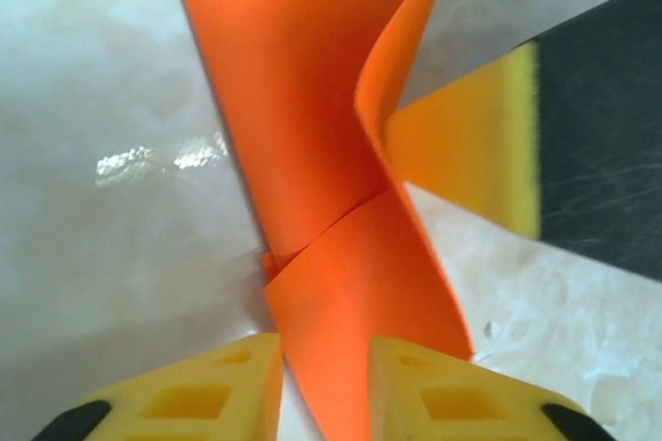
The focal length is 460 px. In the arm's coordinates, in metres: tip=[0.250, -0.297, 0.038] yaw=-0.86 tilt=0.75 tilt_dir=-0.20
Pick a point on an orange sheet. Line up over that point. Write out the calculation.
Orange sheet: at (308, 0)
Spot straight below the gripper: (270, 327)
Gap right in the picture ≈ 0.010 m
Gap up in the picture ≈ 0.082 m
Picture right, in the arm's axes = (cos(yaw), sin(yaw)) = (cos(-0.86), sin(-0.86)) = (0.652, -0.758)
Picture up, in the arm's axes = (-sin(yaw), cos(yaw)) = (0.758, 0.652)
Move = gap right × picture right + gap up × picture up = 0.010 × (0.652, -0.758) + 0.082 × (0.758, 0.652) = (0.069, 0.046) m
New position = tip + move = (0.250, -0.297) + (0.069, 0.046) = (0.319, -0.251) m
Length of the move = √(0.069² + 0.046²) = 0.083 m
Already lined up (within 0.02 m)? 0.083 ≥ 0.02, so no
